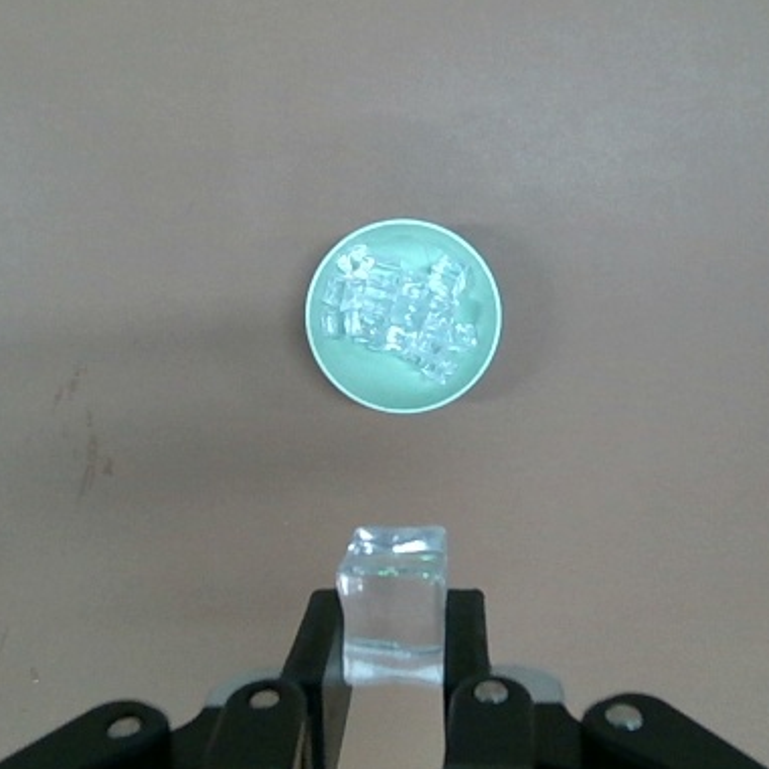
Q: how wide the mint green bowl at (377, 379) is?
A: 136 millimeters.
Q: Depth reading at the ice at (391, 577)?
A: 158 millimeters.
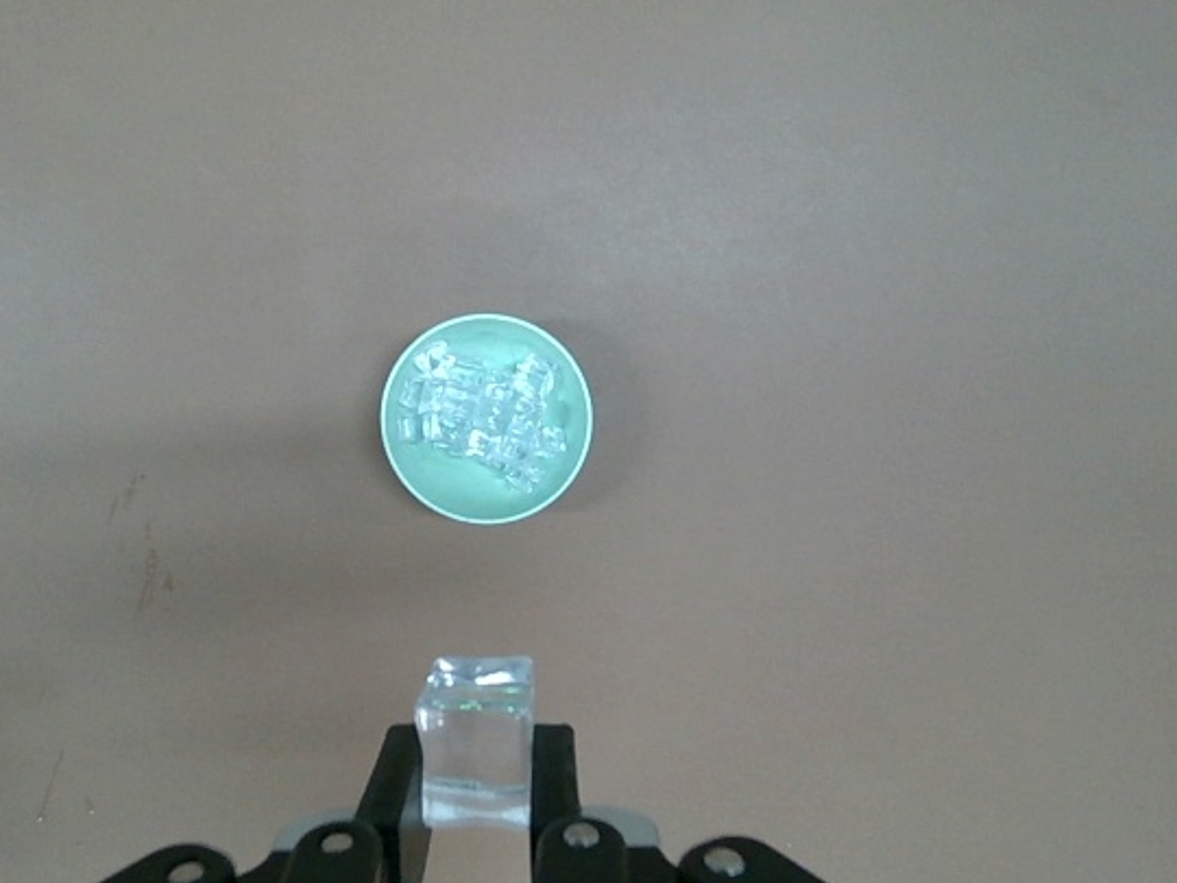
Q: how wide the ice at (474, 711) is?
A: 20 millimeters.
Q: Depth reading at the ice at (474, 711)?
A: 157 millimeters.
